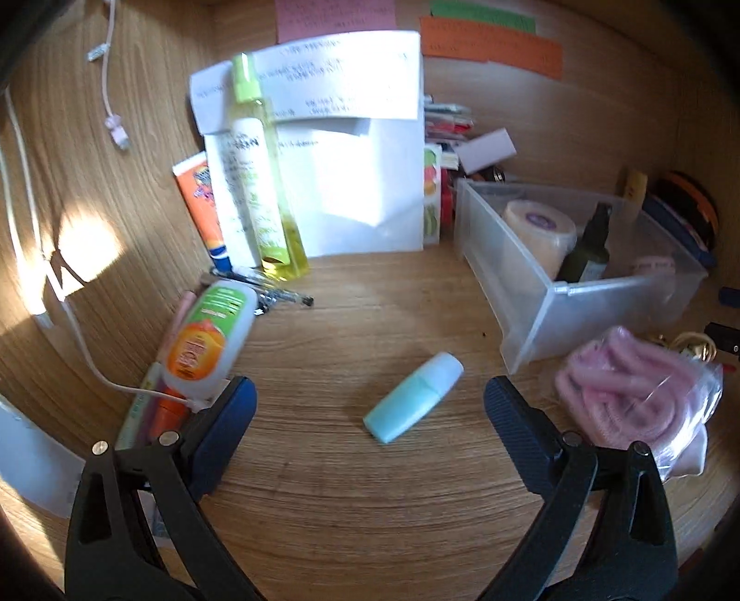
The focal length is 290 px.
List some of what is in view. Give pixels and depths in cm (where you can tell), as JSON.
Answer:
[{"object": "orange label", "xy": [207, 338], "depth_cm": 18.8}, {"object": "wooden worktop", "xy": [370, 509], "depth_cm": 12.2}, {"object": "little teal tube", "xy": [413, 396], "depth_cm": 16.0}, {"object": "clear plastic bin", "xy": [545, 319]}]

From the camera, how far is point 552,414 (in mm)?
149

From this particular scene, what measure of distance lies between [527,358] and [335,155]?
0.753 feet

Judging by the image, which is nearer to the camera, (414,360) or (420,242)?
(414,360)

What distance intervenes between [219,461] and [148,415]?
0.137 m

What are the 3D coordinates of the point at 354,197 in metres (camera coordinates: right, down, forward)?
(-0.015, -0.098, 0.260)

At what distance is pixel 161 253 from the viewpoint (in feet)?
0.672

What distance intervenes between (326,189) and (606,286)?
24.3 cm

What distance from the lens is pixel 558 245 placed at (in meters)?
0.181

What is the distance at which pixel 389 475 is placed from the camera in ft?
0.449

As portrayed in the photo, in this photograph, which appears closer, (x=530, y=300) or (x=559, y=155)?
(x=530, y=300)

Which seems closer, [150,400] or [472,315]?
[150,400]

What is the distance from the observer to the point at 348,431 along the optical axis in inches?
6.28

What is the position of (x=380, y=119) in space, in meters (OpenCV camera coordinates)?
(0.009, -0.151, 0.206)

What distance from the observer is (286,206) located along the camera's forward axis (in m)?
0.235

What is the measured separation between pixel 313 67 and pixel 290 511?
29.1 cm

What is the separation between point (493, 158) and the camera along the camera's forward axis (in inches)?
10.84

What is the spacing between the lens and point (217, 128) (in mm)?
205
